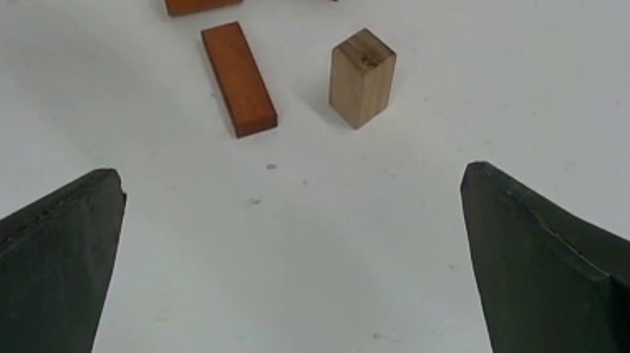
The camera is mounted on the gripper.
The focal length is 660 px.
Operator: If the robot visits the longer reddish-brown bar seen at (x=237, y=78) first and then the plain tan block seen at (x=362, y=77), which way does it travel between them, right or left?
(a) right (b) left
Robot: a
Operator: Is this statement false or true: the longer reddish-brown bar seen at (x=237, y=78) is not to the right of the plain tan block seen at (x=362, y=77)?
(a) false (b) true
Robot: b
